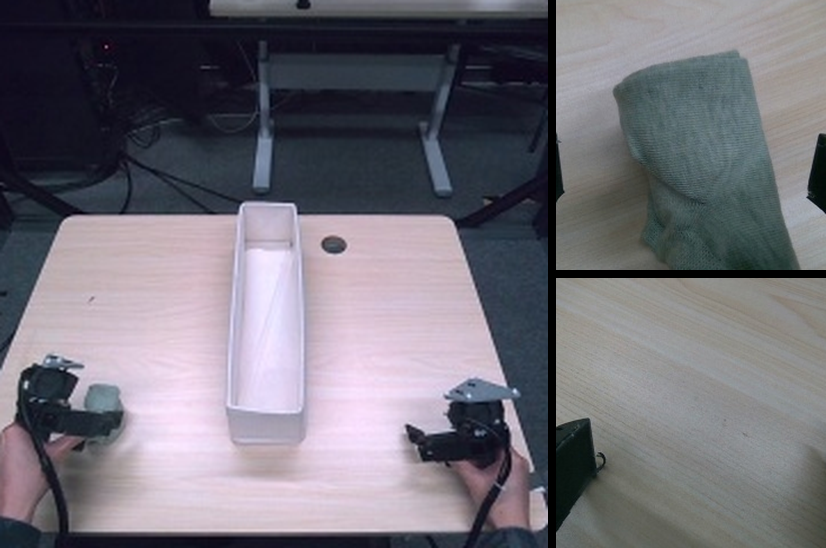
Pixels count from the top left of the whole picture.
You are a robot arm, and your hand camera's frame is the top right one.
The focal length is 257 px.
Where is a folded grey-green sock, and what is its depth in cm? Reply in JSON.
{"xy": [707, 164], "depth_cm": 8.8}
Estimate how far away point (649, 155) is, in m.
0.09
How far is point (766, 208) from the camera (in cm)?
8.9
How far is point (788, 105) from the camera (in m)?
0.15
